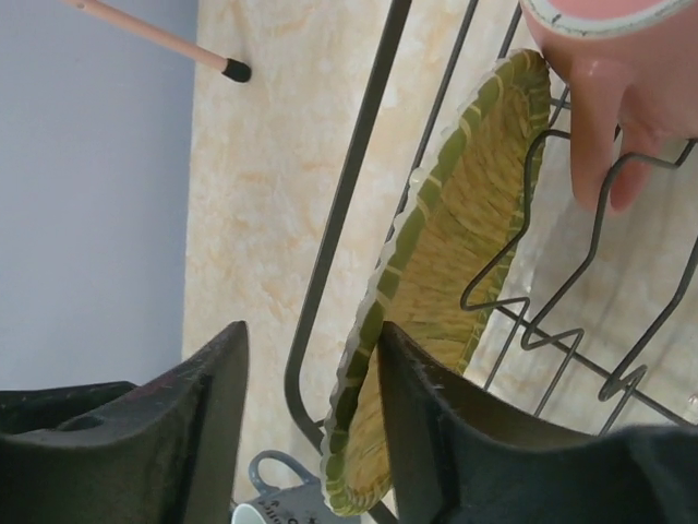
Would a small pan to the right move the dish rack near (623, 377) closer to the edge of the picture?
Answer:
No
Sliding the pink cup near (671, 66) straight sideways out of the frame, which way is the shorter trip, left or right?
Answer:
Right
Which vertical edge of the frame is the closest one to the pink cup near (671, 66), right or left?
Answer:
Right
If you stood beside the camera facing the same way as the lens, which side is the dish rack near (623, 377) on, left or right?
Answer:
Right
